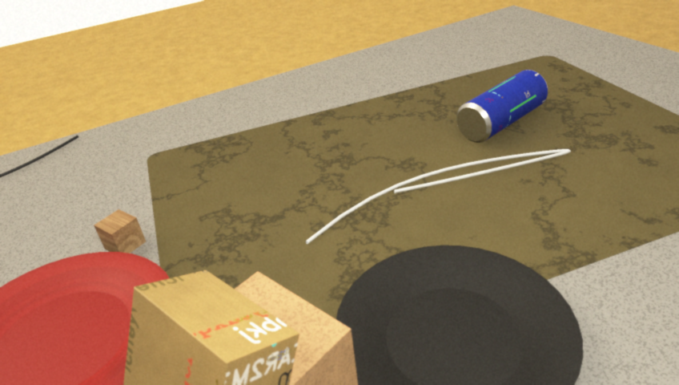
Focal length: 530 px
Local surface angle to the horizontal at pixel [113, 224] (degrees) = 0
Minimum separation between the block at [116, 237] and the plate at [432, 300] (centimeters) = 24.7
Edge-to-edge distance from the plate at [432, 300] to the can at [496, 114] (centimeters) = 21.0
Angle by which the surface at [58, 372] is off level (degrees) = 0
